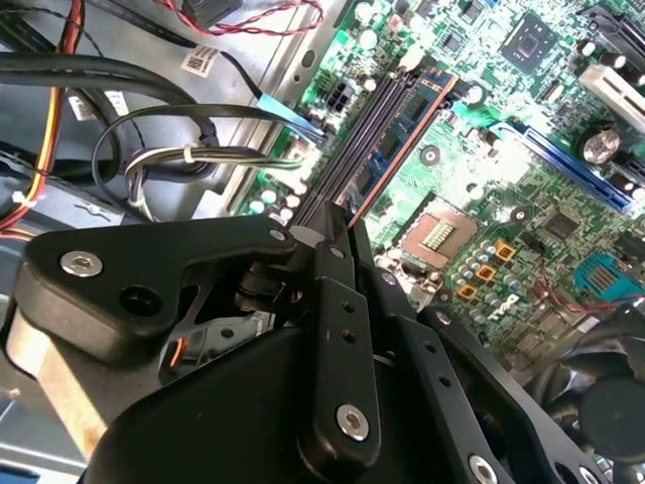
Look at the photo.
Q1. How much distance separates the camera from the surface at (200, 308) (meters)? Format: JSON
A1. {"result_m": 0.096}

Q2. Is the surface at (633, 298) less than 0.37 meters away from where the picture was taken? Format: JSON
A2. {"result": true}

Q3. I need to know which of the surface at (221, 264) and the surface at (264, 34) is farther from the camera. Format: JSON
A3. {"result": "surface at (264, 34)"}

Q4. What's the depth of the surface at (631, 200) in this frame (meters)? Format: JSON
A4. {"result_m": 0.245}

